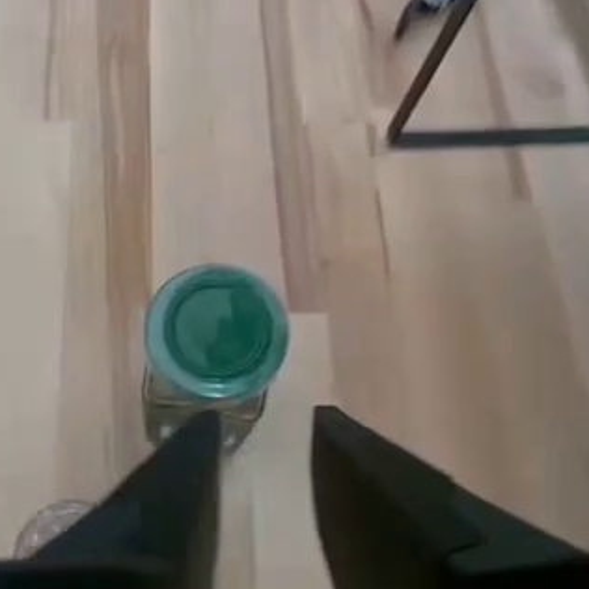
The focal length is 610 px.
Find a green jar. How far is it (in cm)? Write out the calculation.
Location: (213, 343)
Edges: (145, 353), (283, 363)
Size in the image = √((283 - 145)² + (363 - 353)²) = 138 px
Physical size ≈ 4.2 cm
Distance from the camera = focal length · physical size / size in the image = 610 · 4.2 / 138 = 18.6 cm
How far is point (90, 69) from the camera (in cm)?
35.8
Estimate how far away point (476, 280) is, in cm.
32.8
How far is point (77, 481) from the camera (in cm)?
27.4
